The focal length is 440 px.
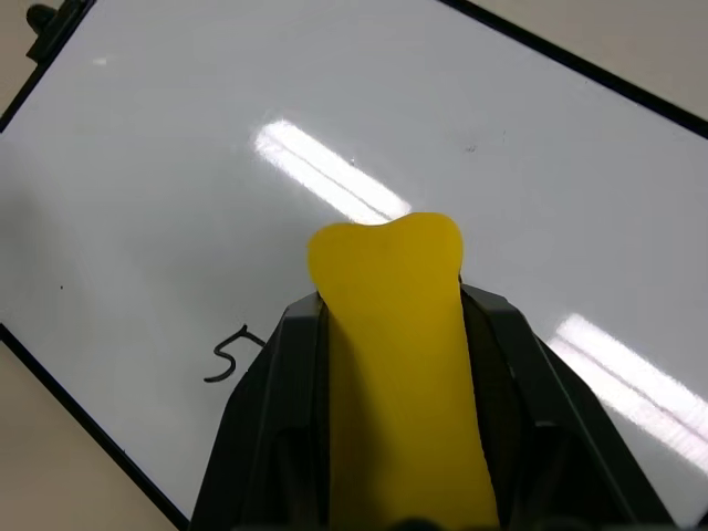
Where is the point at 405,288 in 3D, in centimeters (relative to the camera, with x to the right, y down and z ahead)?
(1.2, 0.5, 9.0)

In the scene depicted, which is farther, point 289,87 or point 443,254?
point 289,87

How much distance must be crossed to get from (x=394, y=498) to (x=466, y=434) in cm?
1.7

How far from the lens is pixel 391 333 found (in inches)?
3.41

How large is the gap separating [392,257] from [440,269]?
0.41 inches

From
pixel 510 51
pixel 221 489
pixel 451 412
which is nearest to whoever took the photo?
pixel 221 489

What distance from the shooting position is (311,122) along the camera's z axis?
0.514 feet

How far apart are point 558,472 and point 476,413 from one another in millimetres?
18

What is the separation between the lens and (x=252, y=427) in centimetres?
6.3

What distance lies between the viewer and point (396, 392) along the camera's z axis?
82 millimetres

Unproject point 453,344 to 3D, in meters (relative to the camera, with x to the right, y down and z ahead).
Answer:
(0.020, 0.016, 0.085)

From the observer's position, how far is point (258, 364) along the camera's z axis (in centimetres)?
7.4

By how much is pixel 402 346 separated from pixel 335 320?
0.047 ft

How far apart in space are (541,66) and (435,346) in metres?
0.107

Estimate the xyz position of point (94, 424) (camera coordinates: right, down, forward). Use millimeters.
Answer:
(-93, 59, 158)

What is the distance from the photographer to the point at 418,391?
8.2 cm

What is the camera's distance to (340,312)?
8.9 centimetres

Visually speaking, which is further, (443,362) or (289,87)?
(289,87)

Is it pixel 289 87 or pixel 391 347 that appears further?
pixel 289 87

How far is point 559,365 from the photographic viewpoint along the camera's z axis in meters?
0.072

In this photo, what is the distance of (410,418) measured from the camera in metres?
0.080

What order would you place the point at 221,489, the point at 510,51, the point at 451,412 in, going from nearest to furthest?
the point at 221,489 → the point at 451,412 → the point at 510,51
